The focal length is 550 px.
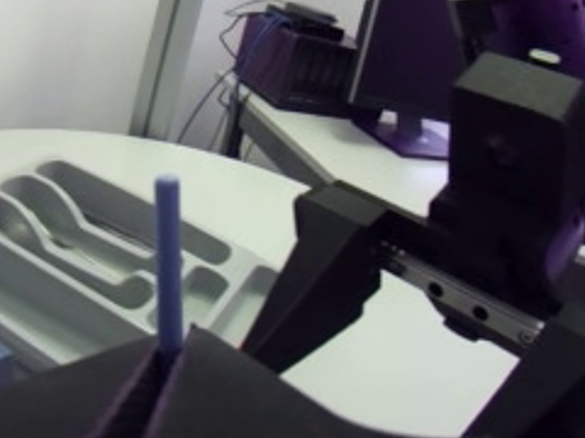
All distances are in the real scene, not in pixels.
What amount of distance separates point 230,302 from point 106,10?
790 mm

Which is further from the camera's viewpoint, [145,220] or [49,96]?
[49,96]

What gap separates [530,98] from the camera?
6.28 inches

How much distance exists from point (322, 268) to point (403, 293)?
0.580 metres

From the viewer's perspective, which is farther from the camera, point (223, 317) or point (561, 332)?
point (223, 317)

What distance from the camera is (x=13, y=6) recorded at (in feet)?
2.561

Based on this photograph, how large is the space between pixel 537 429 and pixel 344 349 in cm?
46.4

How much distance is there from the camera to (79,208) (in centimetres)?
64.8

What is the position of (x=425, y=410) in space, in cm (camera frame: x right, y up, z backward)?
(14.3, -19.8, -54.3)

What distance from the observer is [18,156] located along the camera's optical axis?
2.399ft

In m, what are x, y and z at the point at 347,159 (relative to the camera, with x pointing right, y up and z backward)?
(0.120, 0.128, -1.188)

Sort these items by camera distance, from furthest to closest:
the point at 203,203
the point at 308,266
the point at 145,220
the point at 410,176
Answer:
the point at 410,176
the point at 203,203
the point at 145,220
the point at 308,266

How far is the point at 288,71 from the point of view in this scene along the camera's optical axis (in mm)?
1309

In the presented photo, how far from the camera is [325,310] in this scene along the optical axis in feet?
0.640

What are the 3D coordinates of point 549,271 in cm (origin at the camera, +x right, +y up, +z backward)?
(9.3, -1.9, -18.3)

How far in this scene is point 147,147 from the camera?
90.6 centimetres

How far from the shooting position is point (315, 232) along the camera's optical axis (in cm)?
20.0

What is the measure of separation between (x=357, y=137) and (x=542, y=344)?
1252mm

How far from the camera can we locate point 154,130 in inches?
38.11

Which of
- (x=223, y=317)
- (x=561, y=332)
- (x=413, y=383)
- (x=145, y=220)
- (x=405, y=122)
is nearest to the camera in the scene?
(x=561, y=332)

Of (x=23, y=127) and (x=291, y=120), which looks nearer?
(x=23, y=127)

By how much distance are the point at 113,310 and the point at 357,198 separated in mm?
305
